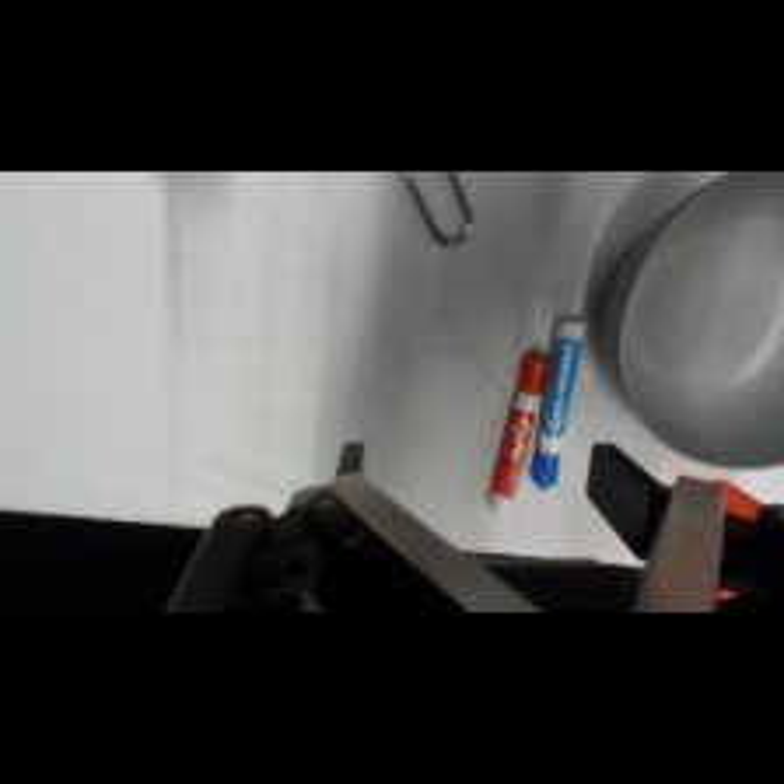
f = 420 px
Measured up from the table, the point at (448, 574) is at 0.23 metres.
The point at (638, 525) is 0.19 metres above the table.
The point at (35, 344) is 0.00 metres above the table.
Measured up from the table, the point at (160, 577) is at 0.00 metres.
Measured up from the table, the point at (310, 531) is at 0.21 metres.
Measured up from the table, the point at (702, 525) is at 0.22 metres.
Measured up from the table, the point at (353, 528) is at 0.21 metres.
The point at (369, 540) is 0.22 metres above the table.
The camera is 0.30 metres above the table.
